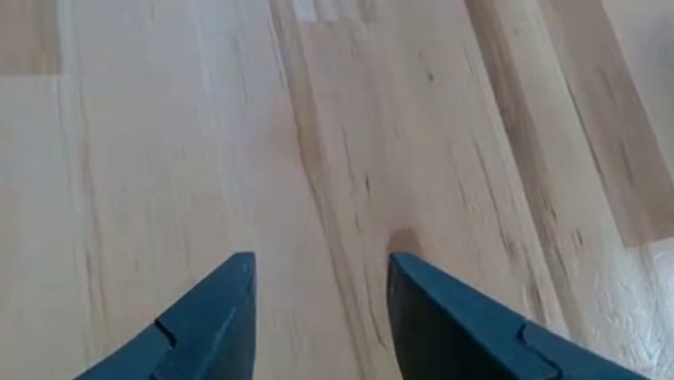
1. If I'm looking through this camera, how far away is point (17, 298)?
162 millimetres
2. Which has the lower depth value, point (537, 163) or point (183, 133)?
point (183, 133)
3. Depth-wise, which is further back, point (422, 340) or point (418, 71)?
point (418, 71)
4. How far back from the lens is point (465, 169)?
239 millimetres
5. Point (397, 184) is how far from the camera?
225 millimetres
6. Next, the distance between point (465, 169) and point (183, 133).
120 millimetres
